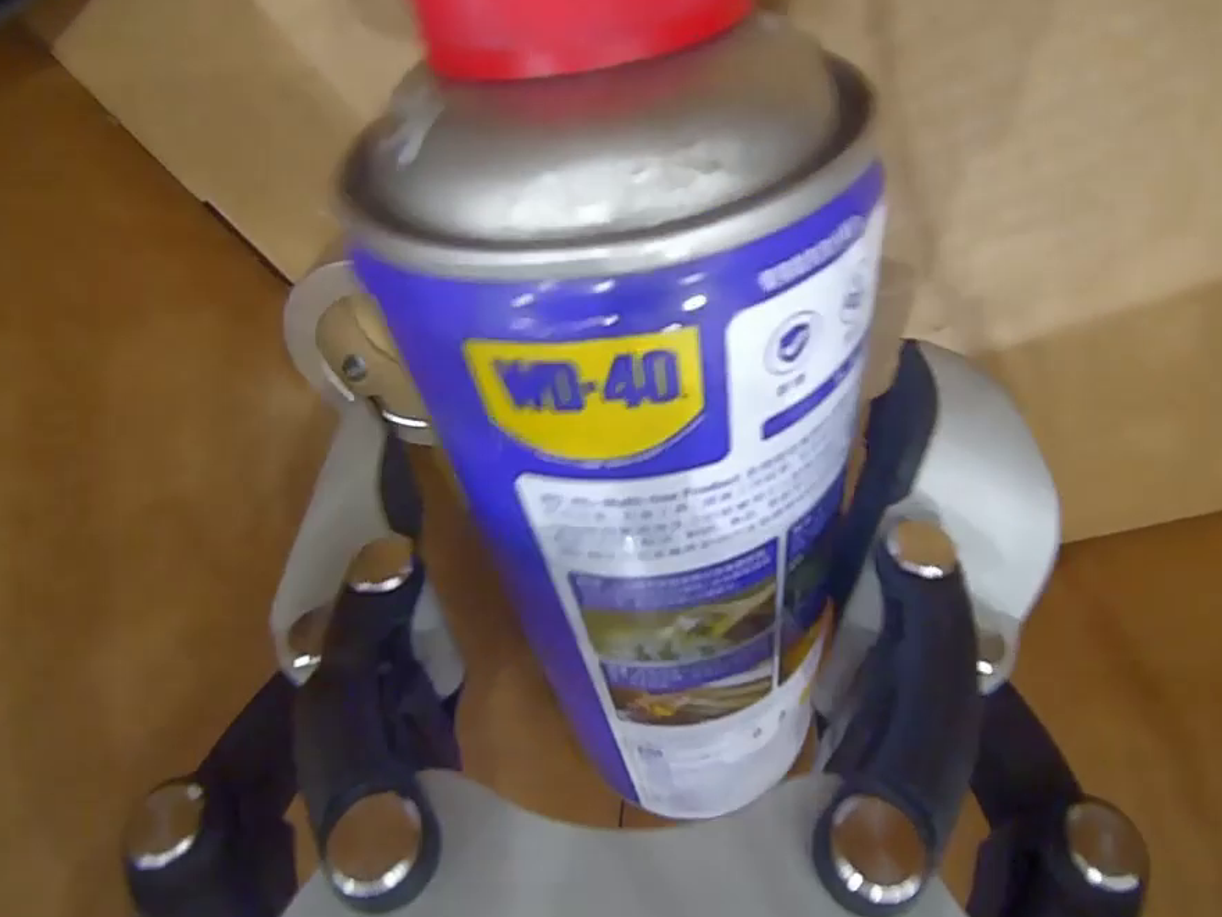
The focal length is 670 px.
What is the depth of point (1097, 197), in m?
0.10
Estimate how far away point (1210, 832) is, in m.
0.11
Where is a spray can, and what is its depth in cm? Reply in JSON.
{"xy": [617, 214], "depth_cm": 5.6}
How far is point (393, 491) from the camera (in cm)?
10.2
